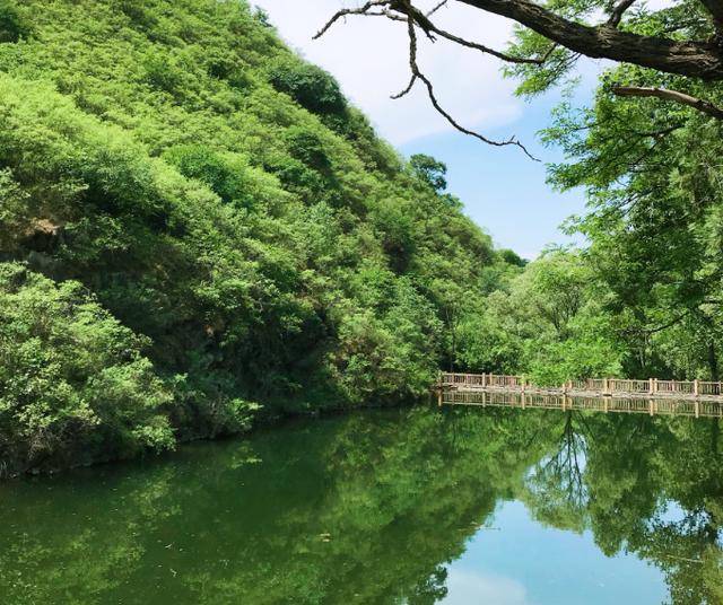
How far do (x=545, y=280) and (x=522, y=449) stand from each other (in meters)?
7.26

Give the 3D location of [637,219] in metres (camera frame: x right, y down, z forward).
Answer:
(4.24, -1.27, 9.66)

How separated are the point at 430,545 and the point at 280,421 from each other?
41.4 feet

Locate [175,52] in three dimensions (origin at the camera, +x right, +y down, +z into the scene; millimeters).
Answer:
(-10561, -14220, 35750)

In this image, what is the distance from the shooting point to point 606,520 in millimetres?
10195

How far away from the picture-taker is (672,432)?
20.1 metres

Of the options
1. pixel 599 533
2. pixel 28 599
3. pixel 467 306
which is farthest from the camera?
pixel 467 306

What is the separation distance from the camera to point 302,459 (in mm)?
14570

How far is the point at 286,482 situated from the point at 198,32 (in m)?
36.0

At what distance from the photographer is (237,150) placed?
30594 millimetres

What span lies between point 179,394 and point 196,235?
5568 mm

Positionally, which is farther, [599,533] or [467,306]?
[467,306]

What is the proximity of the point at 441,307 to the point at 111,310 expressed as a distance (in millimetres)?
23154

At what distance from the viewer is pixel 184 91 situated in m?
32.1

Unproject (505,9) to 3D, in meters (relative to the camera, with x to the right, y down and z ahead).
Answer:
(0.57, -1.17, 2.50)

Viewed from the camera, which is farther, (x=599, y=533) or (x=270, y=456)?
(x=270, y=456)

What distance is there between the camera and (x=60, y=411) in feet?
36.0

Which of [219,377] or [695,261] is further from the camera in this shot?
[219,377]

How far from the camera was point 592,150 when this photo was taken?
350 inches

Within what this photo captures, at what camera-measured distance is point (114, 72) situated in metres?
29.0

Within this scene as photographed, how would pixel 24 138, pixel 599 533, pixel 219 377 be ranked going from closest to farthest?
pixel 599 533 < pixel 24 138 < pixel 219 377

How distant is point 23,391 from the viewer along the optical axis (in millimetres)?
10805

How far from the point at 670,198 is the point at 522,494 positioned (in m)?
6.19
